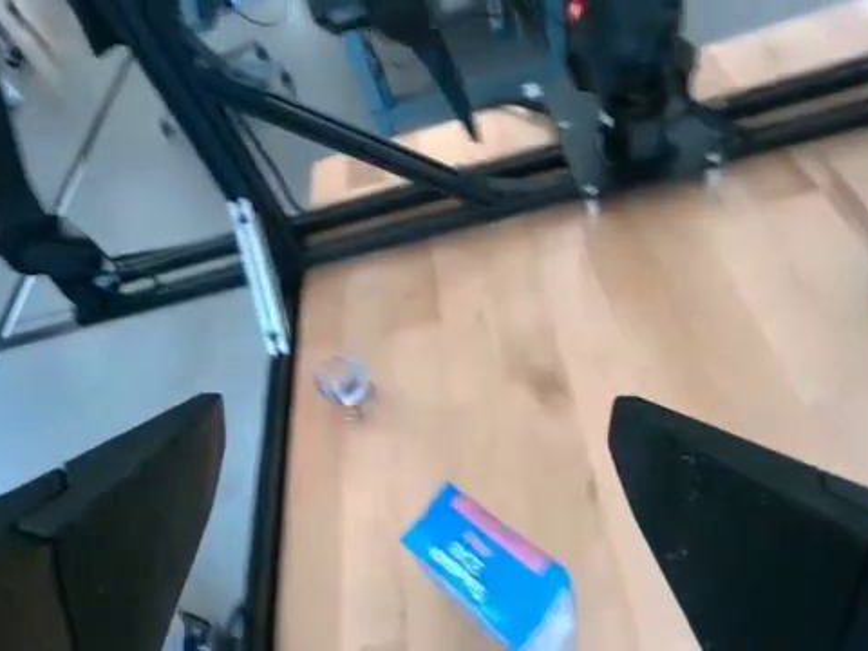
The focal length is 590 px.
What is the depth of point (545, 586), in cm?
26.6
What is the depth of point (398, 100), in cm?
188.8
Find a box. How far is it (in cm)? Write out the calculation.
Pixel: (489, 568)
Edges: (470, 611), (527, 543)
Apparent size = sqrt((527 - 470)^2 + (611 - 543)^2) = 89 px
Real size ≈ 4.1 cm
Distance = focal length * real size / apparent size = 590 * 4.1 / 89 = 27.2 cm
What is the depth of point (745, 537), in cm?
7.3
